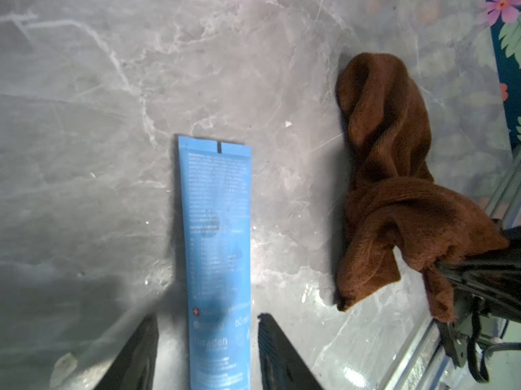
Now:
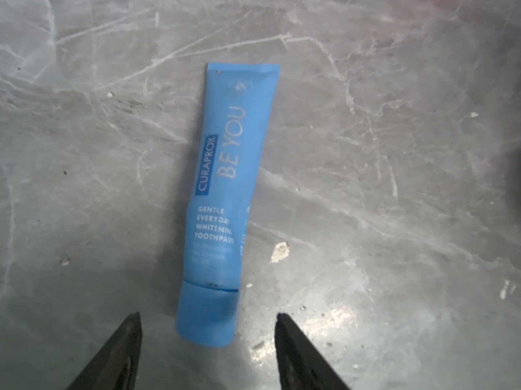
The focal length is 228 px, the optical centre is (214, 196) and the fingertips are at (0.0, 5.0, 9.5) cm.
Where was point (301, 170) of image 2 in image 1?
[82, 245]
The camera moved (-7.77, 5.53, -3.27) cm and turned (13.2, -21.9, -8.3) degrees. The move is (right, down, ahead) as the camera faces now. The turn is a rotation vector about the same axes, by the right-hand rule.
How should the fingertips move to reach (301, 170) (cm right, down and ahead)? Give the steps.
Same point in image 1: (82, 245)
Lens distortion: small
With the camera's turn undone = (82, 245) rotated by (-13.2, 21.9, 8.3) degrees = (168, 280)
Shift in x = 168 - 301 = -133 px
Pixels from centre = 168 - 214 = -46 px
Depth = (focal length * move right - pixels from centre * move ahead) / shift = (228 * (-7.77) - (-46) * (-3.27)) / (-133) = (-1771.56 - 150.42) / (-133) = -1921.98 / (-133) = 14.5 cm
Right of the camera = (x - centre x) * depth / focal length = (301 - 214) * 14.5 / 228 = 5.5 cm
Down from the camera = (y - centre y) * depth / focal length = (170 - 196) * 14.5 / 228 = -1.7 cm
From the fingertips = (right, down, depth) - fingertips = (5.5, -1.7, 14.5) - (0.0, 5.0, 9.5) = (5.5, -6.7, 5.0) cm
Would closing now pinch that exact spot? no
